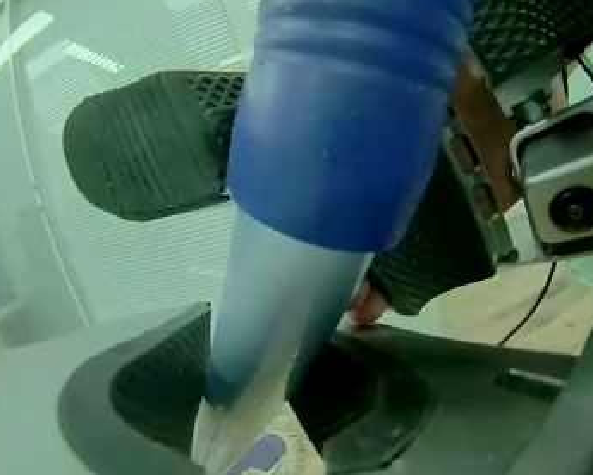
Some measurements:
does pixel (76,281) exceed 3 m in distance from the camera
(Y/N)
N

